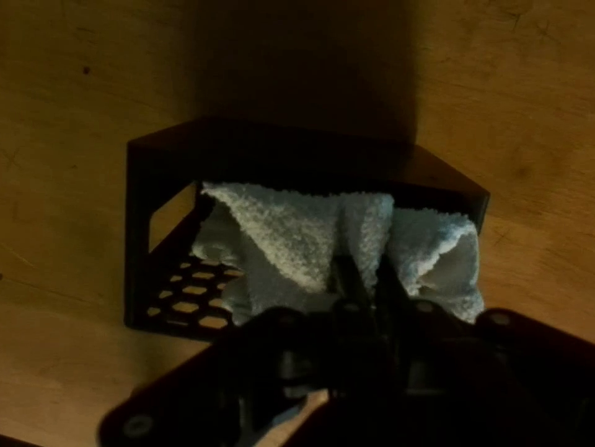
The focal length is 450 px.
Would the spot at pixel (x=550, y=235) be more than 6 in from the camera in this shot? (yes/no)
yes
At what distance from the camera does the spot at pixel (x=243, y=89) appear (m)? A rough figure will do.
0.29 m
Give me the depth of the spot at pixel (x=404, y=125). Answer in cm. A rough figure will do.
29 cm
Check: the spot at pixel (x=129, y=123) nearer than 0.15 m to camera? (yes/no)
no
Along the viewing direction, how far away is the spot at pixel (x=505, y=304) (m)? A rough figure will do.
0.32 m
